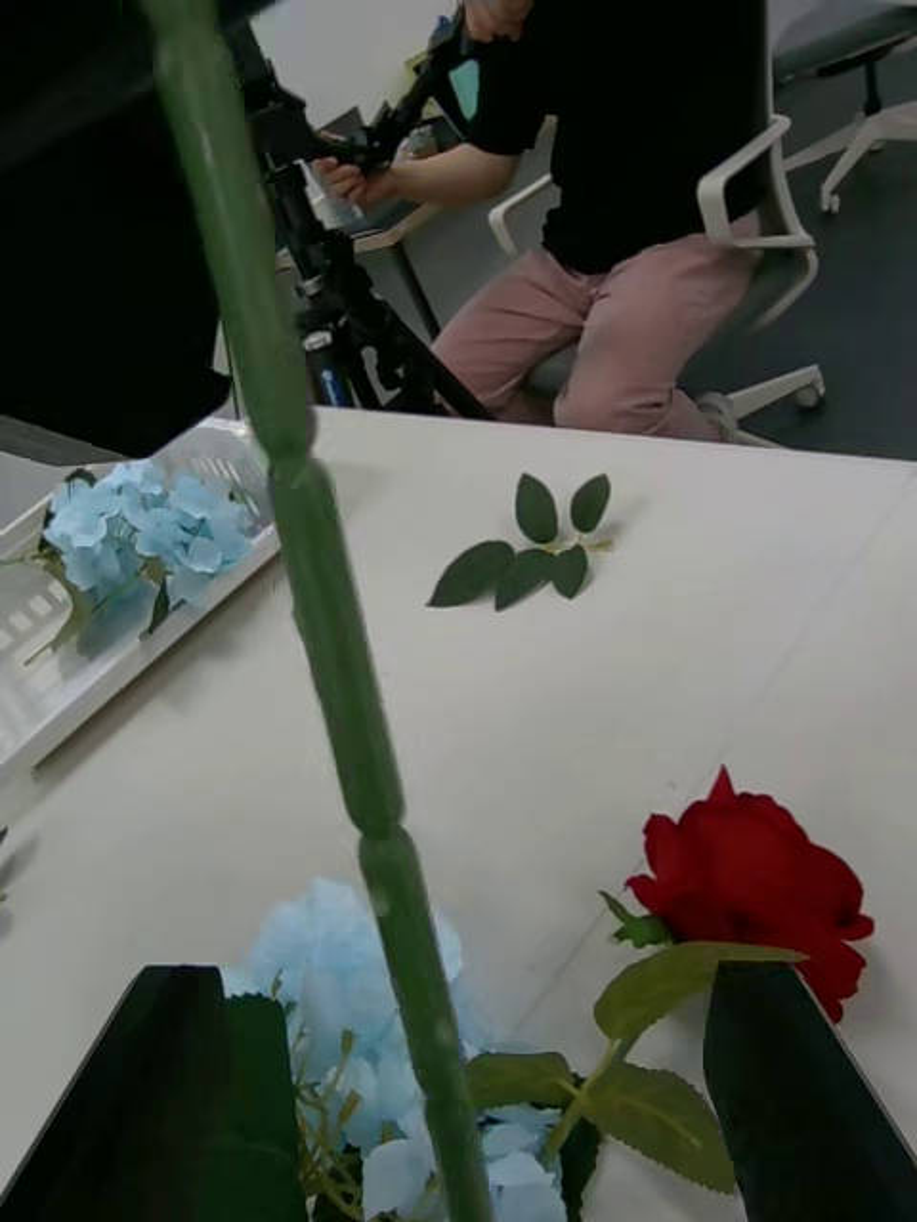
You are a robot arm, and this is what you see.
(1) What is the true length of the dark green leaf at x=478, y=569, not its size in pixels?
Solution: about 66 millimetres
